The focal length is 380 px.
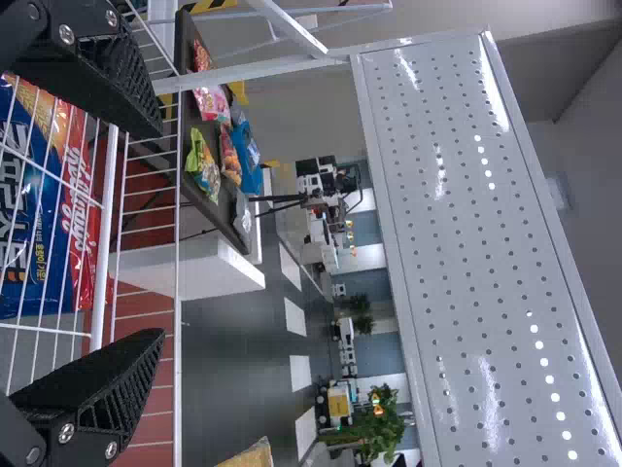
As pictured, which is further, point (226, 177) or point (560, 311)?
point (226, 177)

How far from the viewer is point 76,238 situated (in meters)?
0.45

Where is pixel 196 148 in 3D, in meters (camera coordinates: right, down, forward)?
(-0.374, -0.262, 1.208)

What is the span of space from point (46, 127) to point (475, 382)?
1.739 ft

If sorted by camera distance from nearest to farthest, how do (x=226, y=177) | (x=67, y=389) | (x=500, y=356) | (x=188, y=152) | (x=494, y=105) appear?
(x=67, y=389), (x=500, y=356), (x=494, y=105), (x=188, y=152), (x=226, y=177)

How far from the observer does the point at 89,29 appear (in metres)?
0.11

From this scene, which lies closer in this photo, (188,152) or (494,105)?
(494,105)

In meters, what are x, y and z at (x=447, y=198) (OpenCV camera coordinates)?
(0.148, -0.036, 0.429)

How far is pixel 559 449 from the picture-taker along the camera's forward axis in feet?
1.09

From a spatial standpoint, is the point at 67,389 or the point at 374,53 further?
the point at 374,53

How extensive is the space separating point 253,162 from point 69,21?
1.76 meters

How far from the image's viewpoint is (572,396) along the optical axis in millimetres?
346

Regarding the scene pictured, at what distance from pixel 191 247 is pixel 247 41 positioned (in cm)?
105.4

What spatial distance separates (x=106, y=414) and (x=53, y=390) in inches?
0.63

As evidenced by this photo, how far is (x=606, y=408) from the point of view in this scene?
0.34 metres

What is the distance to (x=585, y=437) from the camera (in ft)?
1.10

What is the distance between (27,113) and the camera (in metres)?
0.42

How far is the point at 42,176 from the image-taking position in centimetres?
41.3

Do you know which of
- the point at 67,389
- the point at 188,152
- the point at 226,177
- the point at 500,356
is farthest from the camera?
the point at 226,177

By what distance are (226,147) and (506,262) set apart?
1.31 m

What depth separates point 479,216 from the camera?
0.42 m

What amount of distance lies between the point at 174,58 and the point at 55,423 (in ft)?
4.80

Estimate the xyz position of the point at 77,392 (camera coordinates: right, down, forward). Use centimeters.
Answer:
(-6.8, 4.6, 10.8)
